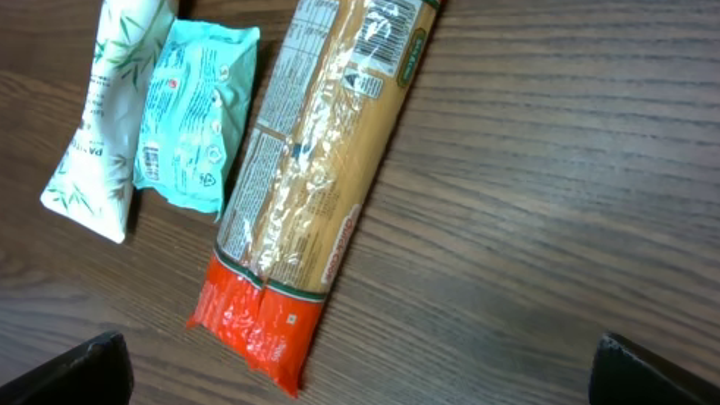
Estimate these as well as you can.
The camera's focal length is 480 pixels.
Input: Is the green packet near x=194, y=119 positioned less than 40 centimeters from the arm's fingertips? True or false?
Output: True.
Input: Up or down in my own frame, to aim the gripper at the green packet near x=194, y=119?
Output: Down.
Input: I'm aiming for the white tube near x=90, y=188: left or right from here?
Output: Left.
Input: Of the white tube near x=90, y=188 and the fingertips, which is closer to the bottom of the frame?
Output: The fingertips.
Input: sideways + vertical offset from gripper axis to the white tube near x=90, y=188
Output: 20.0 centimeters to the left, 7.7 centimeters down.
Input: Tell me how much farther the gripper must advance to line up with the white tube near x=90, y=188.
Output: Approx. 24.4 centimeters.
